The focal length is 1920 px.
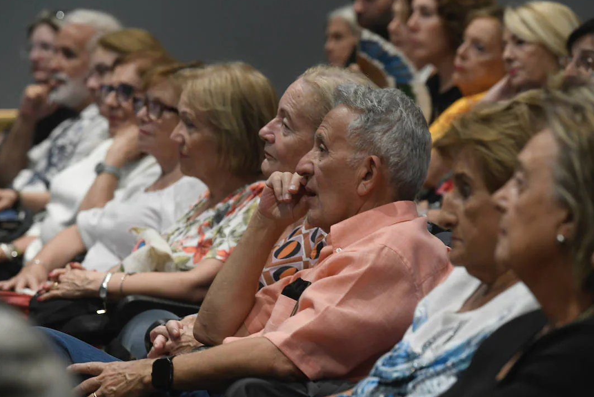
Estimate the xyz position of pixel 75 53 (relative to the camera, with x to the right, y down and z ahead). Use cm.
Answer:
(-132, -87, 1145)

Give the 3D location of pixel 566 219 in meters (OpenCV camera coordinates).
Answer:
(0.45, 0.03, 3.21)

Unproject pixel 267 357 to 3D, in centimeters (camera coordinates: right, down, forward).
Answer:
(-7, 37, 445)

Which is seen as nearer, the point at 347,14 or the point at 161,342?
the point at 161,342

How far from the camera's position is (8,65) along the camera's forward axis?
15.9 meters

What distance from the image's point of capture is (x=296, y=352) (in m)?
4.42

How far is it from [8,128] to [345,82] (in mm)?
7513

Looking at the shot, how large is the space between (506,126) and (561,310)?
60 centimetres

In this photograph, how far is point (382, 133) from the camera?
4.86 meters

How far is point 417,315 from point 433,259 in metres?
0.51

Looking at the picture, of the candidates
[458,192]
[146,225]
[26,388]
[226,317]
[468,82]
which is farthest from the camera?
[468,82]

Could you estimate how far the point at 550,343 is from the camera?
10.3ft

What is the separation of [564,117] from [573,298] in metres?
0.31

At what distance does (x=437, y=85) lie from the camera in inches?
399

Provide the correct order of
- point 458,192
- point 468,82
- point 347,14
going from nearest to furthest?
1. point 458,192
2. point 468,82
3. point 347,14

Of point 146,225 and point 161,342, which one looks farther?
point 146,225

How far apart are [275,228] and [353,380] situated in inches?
33.6

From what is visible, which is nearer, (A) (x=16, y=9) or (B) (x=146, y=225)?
(B) (x=146, y=225)

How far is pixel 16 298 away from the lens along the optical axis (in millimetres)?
7414

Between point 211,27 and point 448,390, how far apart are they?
35.2 feet

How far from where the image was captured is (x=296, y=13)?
1352cm

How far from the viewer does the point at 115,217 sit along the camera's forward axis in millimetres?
7766

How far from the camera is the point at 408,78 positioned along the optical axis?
31.2ft
